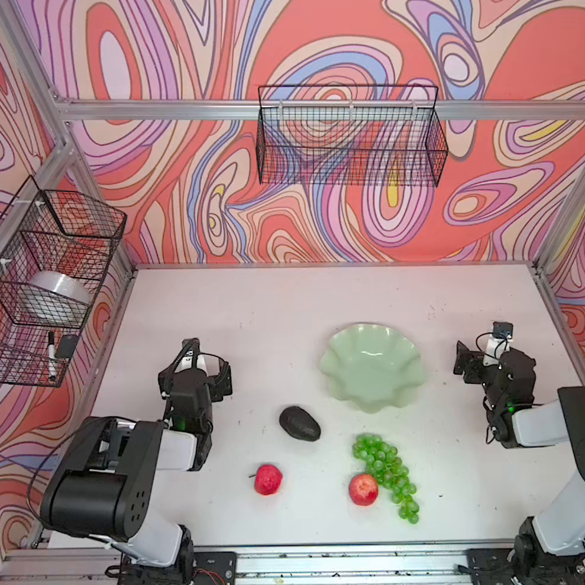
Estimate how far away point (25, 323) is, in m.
0.764
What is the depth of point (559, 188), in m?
1.102
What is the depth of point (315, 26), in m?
0.835
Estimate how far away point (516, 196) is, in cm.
112.4
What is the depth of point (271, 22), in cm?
82.3
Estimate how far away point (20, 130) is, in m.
0.827
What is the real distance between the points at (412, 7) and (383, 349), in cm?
69.4
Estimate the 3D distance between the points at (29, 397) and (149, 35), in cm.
73.9
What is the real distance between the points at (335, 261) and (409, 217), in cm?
24.5
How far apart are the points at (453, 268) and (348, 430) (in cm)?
60.0
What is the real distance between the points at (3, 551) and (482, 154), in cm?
126.9
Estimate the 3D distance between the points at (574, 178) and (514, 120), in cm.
24.6
